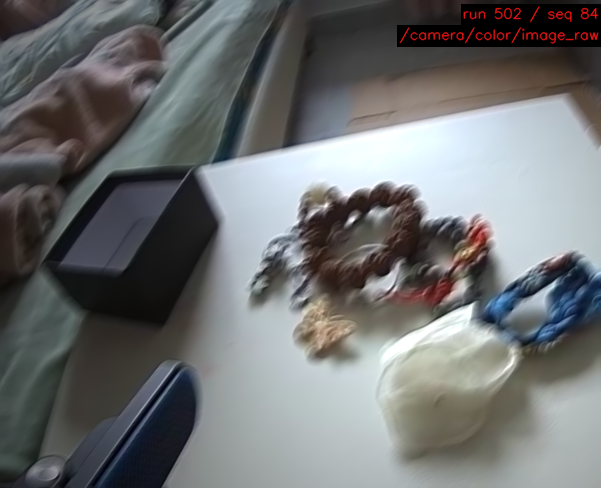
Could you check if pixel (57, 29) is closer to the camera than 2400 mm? yes
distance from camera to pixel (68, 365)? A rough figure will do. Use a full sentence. Pixel (68, 365) sits 356 mm from the camera.
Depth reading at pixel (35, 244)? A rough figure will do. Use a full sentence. The camera sees pixel (35, 244) at a depth of 487 mm.
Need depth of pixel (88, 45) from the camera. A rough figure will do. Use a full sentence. From the viewpoint of this photo, pixel (88, 45) is 881 mm away.
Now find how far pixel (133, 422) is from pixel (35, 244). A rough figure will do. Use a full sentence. The real-world distance between pixel (35, 244) and pixel (133, 422) is approximately 478 mm.
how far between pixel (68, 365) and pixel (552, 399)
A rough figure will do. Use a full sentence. As the crow flies, pixel (68, 365) to pixel (552, 399) is 345 mm.
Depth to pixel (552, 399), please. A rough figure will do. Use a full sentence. Seen from the camera, pixel (552, 399) lies at a depth of 219 mm.
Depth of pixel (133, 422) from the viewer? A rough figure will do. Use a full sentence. The estimated depth of pixel (133, 422) from the camera is 89 mm.
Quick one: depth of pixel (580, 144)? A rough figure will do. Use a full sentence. From the lens, pixel (580, 144) is about 340 mm away.
